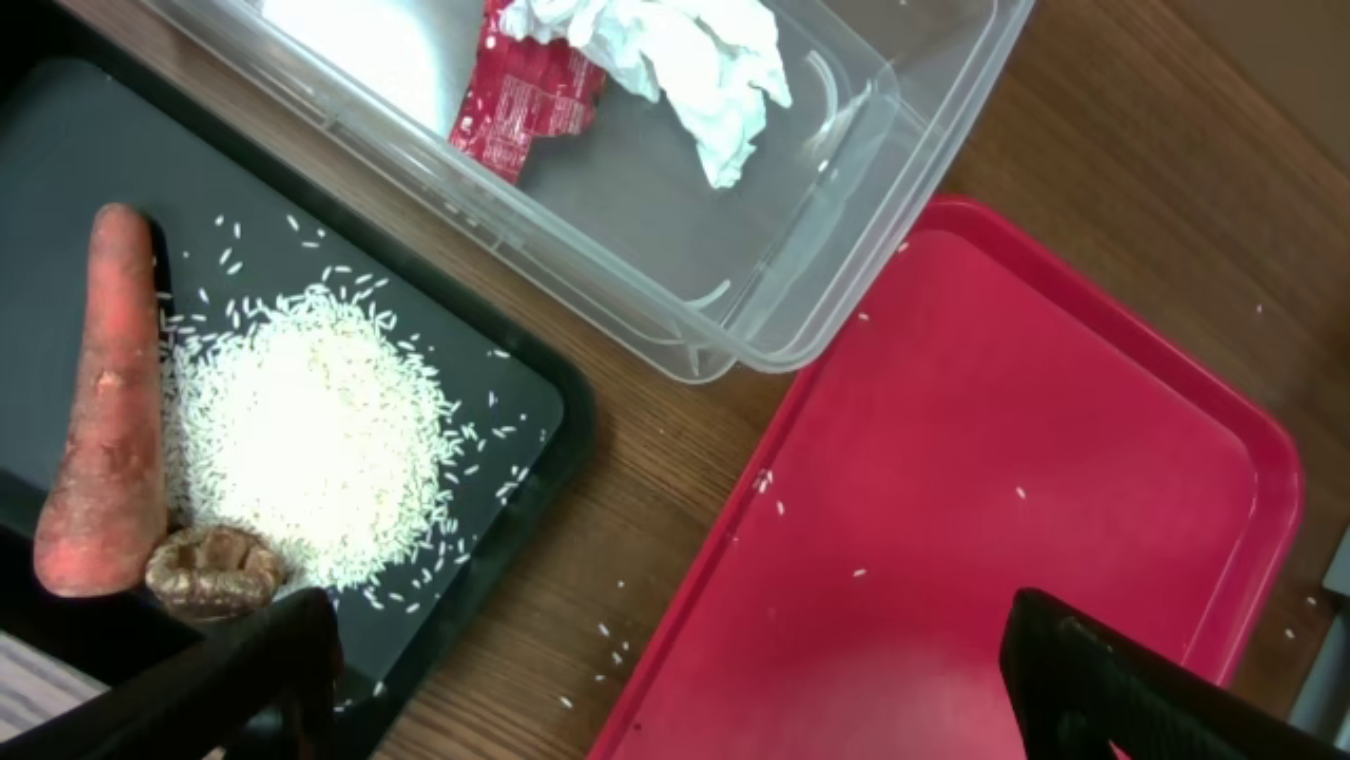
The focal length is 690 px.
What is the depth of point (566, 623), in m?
0.310
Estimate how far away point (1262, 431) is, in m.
0.383
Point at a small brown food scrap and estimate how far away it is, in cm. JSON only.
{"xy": [214, 571], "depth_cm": 25.4}
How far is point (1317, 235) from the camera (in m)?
0.407
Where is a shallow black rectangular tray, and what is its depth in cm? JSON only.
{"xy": [110, 138], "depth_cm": 27.0}
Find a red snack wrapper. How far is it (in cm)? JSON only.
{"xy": [536, 83], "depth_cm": 28.4}
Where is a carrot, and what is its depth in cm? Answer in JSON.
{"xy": [106, 514], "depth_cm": 24.0}
